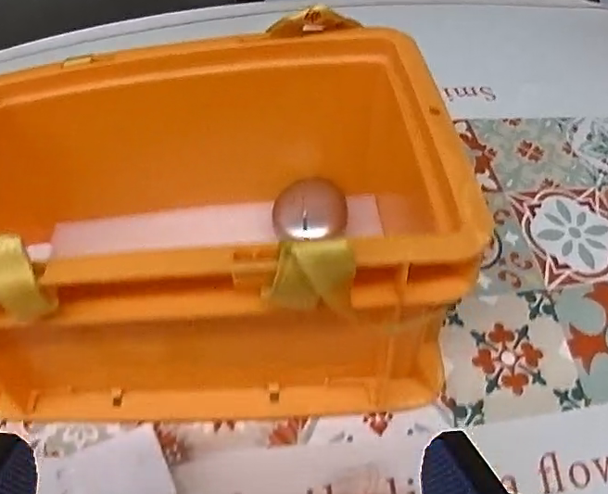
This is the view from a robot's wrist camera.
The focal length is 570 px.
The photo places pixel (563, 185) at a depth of 46.3 centimetres.
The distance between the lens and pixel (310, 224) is 38.3 centimetres.
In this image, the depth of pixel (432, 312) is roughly 25.0 centimetres.
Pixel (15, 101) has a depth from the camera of 34.9 centimetres.
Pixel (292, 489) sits 30.3 centimetres from the camera.
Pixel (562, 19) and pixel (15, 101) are 68.3 centimetres apart.
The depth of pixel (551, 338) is 36.3 centimetres.
